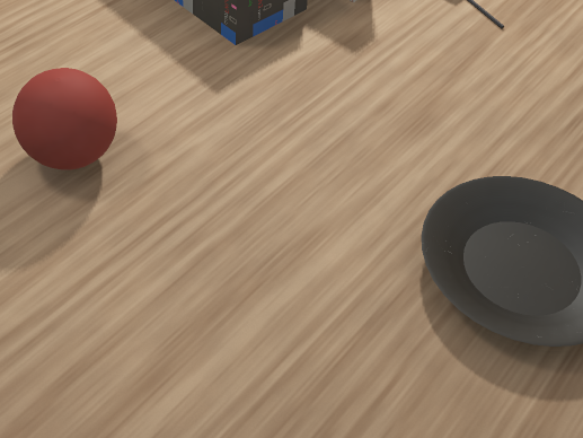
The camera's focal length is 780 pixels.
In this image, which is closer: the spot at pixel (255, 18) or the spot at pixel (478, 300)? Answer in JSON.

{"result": "spot at pixel (478, 300)"}

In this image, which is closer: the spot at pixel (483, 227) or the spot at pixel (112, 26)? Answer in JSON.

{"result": "spot at pixel (483, 227)"}

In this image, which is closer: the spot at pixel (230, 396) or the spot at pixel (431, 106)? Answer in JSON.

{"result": "spot at pixel (230, 396)"}

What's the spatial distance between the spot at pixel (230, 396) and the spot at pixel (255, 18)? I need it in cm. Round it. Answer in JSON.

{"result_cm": 35}

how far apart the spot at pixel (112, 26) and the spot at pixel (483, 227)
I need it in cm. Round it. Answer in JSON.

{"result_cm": 37}

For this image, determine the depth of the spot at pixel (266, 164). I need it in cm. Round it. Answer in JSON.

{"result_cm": 59}

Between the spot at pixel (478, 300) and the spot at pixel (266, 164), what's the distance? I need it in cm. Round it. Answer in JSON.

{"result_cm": 19}

